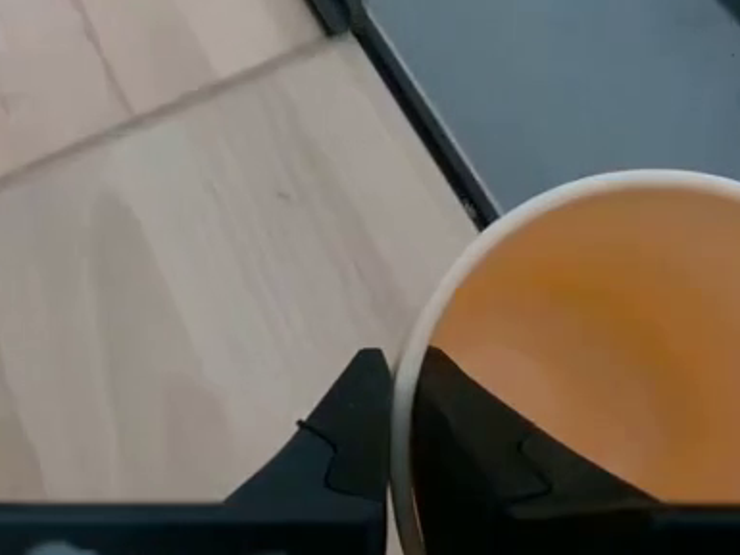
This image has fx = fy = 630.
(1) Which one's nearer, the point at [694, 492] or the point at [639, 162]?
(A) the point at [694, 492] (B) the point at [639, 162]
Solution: A
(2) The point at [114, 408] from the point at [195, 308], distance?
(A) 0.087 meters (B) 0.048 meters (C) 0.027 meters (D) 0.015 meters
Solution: B
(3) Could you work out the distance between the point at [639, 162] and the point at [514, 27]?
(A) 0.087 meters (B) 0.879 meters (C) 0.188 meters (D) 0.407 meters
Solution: D
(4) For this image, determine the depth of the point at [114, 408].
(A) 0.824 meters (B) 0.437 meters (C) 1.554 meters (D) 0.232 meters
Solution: D
